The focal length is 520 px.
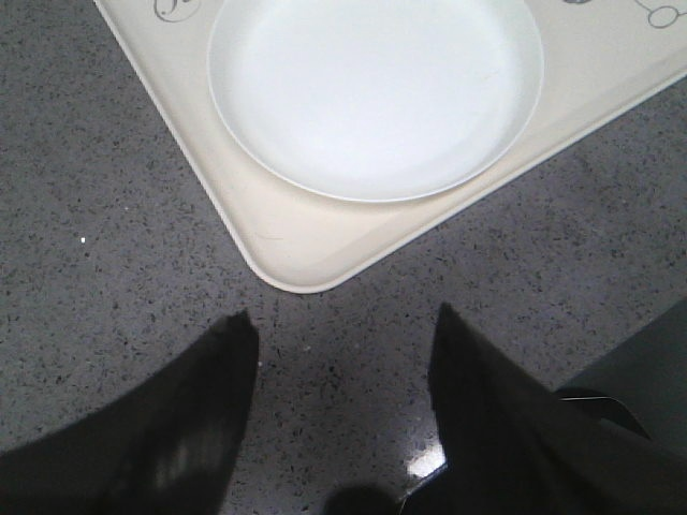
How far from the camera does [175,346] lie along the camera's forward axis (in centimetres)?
25.6

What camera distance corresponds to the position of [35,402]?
247 millimetres

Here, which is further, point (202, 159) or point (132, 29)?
point (132, 29)

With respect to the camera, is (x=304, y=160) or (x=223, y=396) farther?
(x=304, y=160)

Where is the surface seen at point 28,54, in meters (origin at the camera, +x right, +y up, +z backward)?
(-0.192, 0.109, -0.323)

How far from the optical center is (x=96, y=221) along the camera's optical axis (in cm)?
28.1

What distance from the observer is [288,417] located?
0.243 metres

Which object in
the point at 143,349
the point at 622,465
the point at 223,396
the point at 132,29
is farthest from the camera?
the point at 132,29

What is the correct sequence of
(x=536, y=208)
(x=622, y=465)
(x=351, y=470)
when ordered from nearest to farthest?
(x=622, y=465), (x=351, y=470), (x=536, y=208)

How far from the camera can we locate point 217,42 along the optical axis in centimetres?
30.0

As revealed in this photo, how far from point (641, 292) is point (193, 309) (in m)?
0.222

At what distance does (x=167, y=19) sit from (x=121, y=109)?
68mm

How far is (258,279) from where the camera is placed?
26.8 cm

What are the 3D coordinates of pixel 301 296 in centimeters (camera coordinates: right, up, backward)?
(-2.2, -3.2, -26.5)

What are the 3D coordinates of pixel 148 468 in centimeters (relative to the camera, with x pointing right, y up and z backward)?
(-2.7, -3.2, -7.2)

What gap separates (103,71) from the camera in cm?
31.7

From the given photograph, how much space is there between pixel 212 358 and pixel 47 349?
7.93 inches

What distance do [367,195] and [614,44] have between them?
178 mm

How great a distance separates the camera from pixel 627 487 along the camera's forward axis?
0.203 ft

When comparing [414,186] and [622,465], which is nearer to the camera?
[622,465]

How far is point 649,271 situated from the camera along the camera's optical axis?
0.266 m

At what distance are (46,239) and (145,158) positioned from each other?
0.216 feet

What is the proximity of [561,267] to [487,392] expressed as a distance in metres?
0.197
